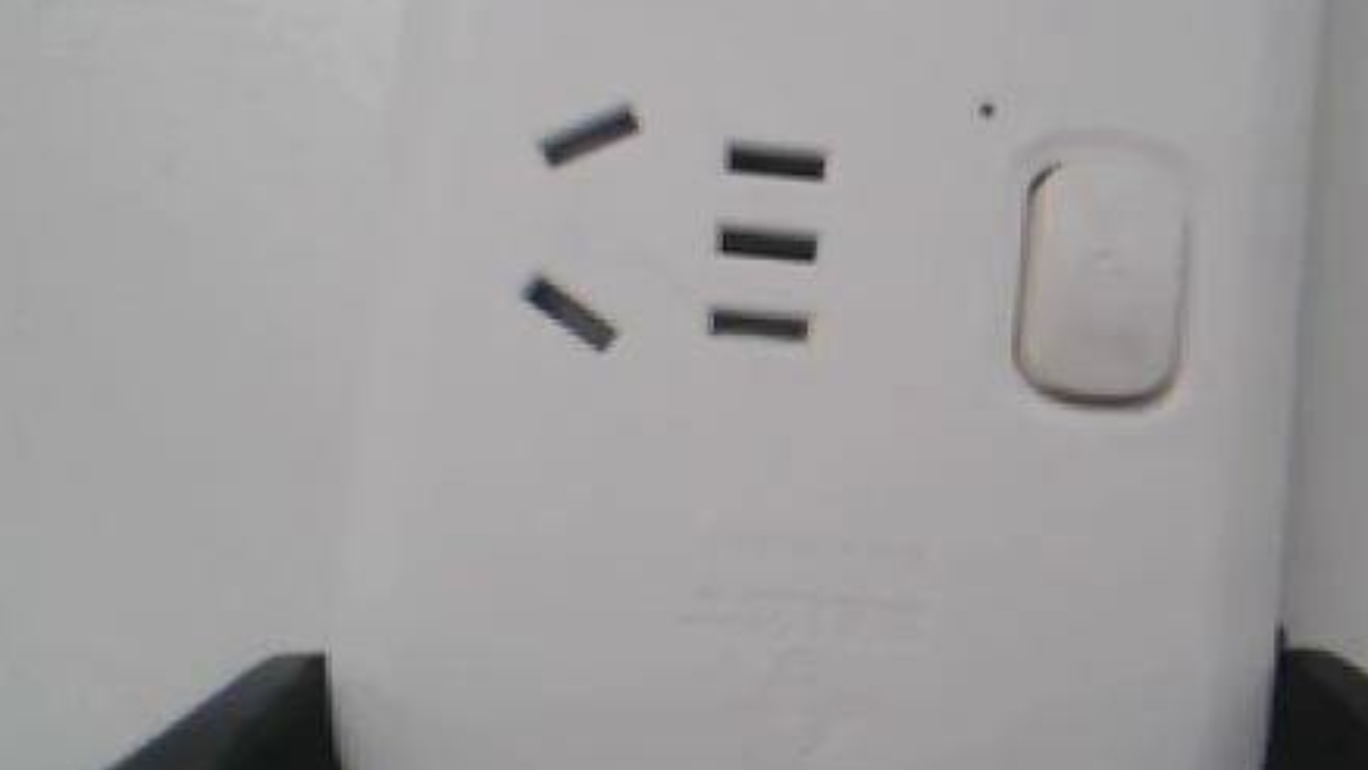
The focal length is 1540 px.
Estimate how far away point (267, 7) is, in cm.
14.5
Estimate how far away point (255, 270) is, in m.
0.143
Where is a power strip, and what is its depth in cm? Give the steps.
Pixel: (815, 533)
Edges: (390, 287), (1290, 350)
Span in pixels = √((1290 − 390)² + (350 − 287)²) = 902 px
True span ≈ 6.7 cm
Depth = focal length × true span ÷ span in pixels = 1540 × 6.7 ÷ 902 = 11.4 cm
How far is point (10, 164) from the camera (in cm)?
14.3
